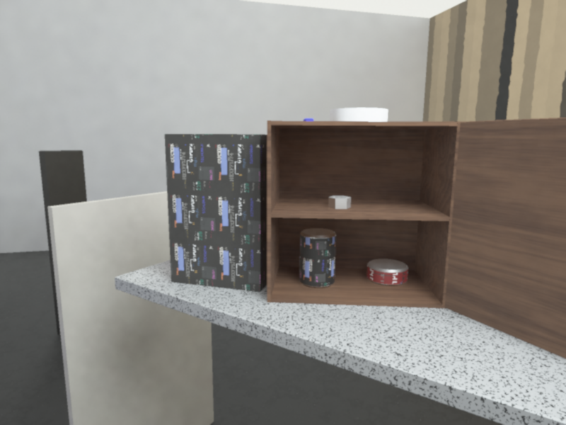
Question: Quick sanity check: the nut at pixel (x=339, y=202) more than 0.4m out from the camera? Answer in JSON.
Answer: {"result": true}

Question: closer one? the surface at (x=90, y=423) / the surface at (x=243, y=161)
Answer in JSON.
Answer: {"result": "surface at (x=243, y=161)"}

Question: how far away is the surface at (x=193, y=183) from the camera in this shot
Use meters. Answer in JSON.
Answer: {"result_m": 0.80}

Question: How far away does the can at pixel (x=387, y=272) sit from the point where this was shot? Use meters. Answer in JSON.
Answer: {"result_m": 0.81}

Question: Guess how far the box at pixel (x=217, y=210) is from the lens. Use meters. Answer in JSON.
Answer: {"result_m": 0.79}

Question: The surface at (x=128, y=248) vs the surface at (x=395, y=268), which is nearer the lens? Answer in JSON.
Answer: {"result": "surface at (x=395, y=268)"}

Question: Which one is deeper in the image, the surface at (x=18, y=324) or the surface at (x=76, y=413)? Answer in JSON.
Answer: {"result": "surface at (x=18, y=324)"}

